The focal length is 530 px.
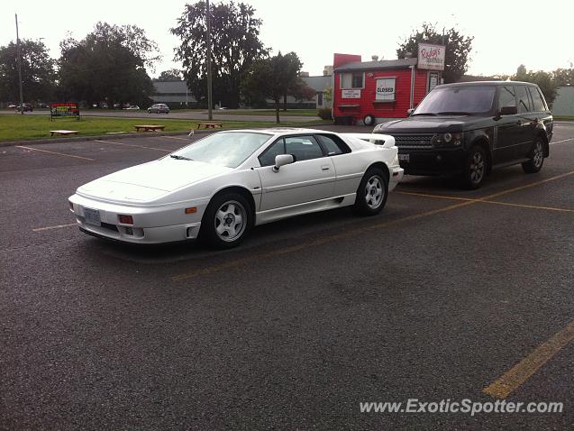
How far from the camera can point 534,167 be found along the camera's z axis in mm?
11941

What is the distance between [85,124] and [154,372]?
3087cm

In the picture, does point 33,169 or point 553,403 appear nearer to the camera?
point 553,403

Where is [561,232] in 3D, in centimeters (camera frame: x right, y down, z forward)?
(351, 21, 681)

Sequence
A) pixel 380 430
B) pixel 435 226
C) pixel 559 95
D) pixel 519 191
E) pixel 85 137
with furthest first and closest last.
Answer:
pixel 559 95
pixel 85 137
pixel 519 191
pixel 435 226
pixel 380 430

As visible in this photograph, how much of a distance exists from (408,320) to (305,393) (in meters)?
1.33

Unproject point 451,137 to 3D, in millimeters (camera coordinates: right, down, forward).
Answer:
(2914, -1377, 9435)

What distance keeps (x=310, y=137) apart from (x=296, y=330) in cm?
370

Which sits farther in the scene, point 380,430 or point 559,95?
point 559,95

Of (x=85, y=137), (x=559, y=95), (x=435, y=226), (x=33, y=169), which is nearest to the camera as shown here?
(x=435, y=226)

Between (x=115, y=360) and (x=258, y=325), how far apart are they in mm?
1058

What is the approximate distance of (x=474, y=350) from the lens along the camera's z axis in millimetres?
3597

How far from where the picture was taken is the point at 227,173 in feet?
19.5

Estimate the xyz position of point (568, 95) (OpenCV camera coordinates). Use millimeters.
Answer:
(28570, -12225, 54257)

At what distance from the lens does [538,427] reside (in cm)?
275

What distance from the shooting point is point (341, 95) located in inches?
1315

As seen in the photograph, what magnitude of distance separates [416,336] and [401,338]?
12 centimetres

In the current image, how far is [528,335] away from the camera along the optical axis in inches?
150

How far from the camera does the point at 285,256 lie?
19.1 ft

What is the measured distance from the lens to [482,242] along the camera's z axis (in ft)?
20.9

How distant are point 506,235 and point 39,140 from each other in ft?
60.4

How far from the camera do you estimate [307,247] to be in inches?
243
